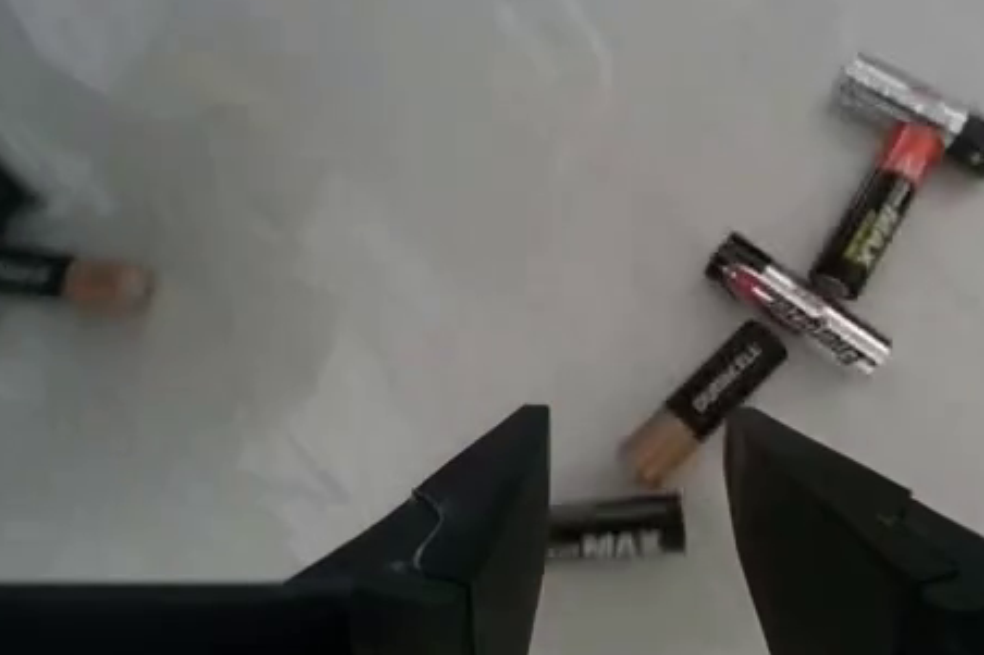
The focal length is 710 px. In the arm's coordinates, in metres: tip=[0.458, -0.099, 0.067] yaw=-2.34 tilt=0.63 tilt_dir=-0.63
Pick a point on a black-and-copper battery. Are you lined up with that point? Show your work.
Black-and-copper battery: at (621, 529)
Spot straight below the gripper: (638, 454)
Offset right in the image ≈ -0.004 m
Offset up in the image ≈ -0.018 m
Image right, in the arm's axes = (cos(yaw), sin(yaw)) = (cos(-2.34), sin(-2.34)) = (-0.696, -0.718)
Image up, in the arm's axes = (-sin(yaw), cos(yaw)) = (0.718, -0.696)
Move = offset right × image right + offset up × image up = -0.004 × (-0.696, -0.718) + (-0.018) × (0.718, -0.696) = (-0.010, 0.015) m
Target = tip + move = (0.458, -0.099) + (-0.010, 0.015) = (0.448, -0.084) m
Distance to move = √((-0.010)² + 0.015²) = 0.018 m
Lined up (within 0.02 m)? 0.018 < 0.02, so yes
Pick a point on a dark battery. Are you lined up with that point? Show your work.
Dark battery: at (869, 225)
Spot straight below the gripper: (638, 454)
Offset right in the image ≈ 0.060 m
Offset up in the image ≈ 0.057 m
Image right, in the arm's axes = (cos(yaw), sin(yaw)) = (cos(-2.34), sin(-2.34)) = (-0.696, -0.718)
Image up, in the arm's axes = (-sin(yaw), cos(yaw)) = (0.718, -0.696)
Move = offset right × image right + offset up × image up = 0.060 × (-0.696, -0.718) + 0.057 × (0.718, -0.696) = (-0.001, -0.083) m
Target = tip + move = (0.458, -0.099) + (-0.001, -0.083) = (0.457, -0.182) m
Distance to move = √((-0.001)² + (-0.083)²) = 0.083 m
Lined up (within 0.02 m)? 0.083 ≥ 0.02, so no
